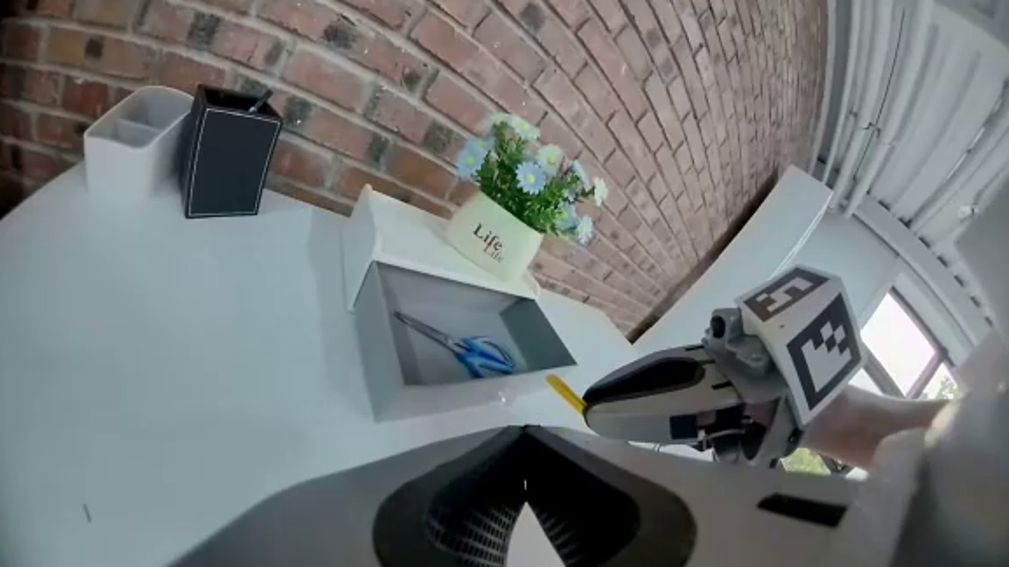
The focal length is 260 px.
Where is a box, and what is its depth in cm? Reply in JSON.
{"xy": [413, 375], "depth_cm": 22.6}
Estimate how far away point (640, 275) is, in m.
0.971
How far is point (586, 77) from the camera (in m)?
0.379
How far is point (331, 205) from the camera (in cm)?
34.5
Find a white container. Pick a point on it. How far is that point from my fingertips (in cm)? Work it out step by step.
Where the fingertips would meet: at (532, 413), depth ≈ 11.0 cm
White container: at (483, 230), depth ≈ 31.4 cm
Forward = object depth − fingertip depth = 31.4 − 11.0 = 20.4 cm
Right of the fingertips ≈ -4.6 cm
Down from the fingertips ≈ -12.9 cm
Straight-line distance = √(forward² + right² + down²) = √(20.4² + (-4.6)² + (-12.9)²) = 24.6 cm
